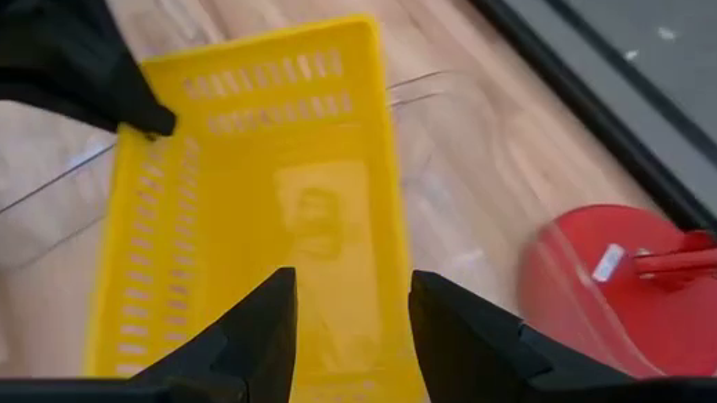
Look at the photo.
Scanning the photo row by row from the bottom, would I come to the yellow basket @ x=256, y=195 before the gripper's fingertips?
no
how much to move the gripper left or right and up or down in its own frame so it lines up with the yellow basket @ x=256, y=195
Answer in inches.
1.7 to the left; 0.9 down
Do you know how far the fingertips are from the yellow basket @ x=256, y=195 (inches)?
5.5
